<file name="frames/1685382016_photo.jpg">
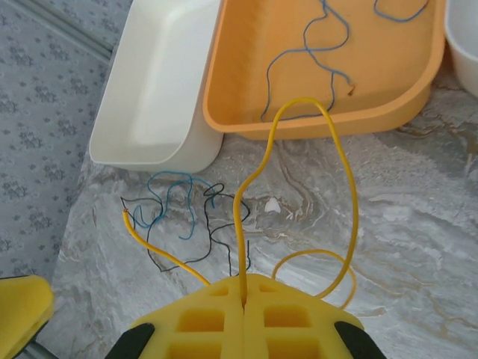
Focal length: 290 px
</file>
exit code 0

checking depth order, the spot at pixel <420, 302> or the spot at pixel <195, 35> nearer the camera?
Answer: The spot at pixel <420, 302>.
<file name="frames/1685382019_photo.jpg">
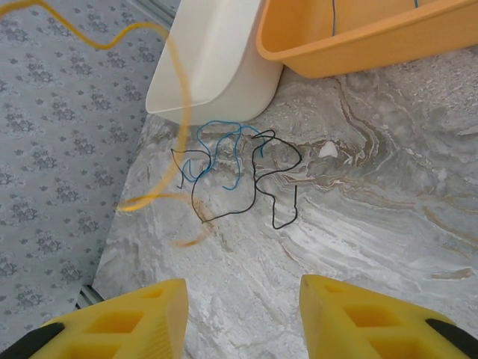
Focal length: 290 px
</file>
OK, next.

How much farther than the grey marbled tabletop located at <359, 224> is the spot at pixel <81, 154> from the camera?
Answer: 0.426 m.
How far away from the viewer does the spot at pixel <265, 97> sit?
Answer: 0.364 m.
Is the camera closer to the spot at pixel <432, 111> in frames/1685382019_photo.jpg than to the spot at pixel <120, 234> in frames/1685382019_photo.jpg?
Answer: Yes.
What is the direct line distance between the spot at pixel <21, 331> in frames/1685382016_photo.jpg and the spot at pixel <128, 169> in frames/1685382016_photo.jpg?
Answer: 0.344 m.
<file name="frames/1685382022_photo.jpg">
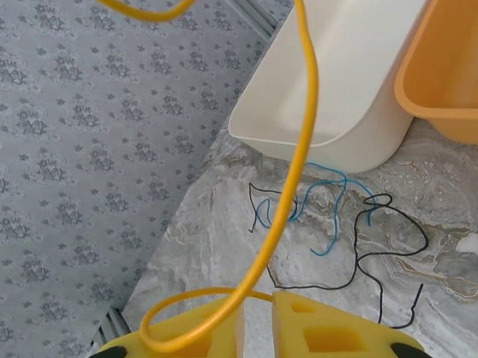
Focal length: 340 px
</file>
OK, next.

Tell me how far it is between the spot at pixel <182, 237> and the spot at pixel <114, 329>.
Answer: 0.223 m.
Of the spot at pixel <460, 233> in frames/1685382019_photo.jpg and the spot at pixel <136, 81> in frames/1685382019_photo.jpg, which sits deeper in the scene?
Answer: The spot at pixel <136, 81> in frames/1685382019_photo.jpg.
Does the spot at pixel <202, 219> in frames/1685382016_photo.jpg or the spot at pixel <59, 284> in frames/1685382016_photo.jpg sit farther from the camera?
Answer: The spot at pixel <59, 284> in frames/1685382016_photo.jpg.
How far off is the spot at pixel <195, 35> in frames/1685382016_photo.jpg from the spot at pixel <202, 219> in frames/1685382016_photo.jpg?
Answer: 0.347 m.
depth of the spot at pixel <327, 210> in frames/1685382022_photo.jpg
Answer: 0.373 m.
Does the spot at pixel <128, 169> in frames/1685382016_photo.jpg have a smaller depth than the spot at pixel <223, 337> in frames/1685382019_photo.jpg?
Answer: No.
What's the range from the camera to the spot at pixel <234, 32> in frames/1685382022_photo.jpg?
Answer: 0.781 m.
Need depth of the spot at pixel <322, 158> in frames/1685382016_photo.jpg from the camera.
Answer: 0.326 m.
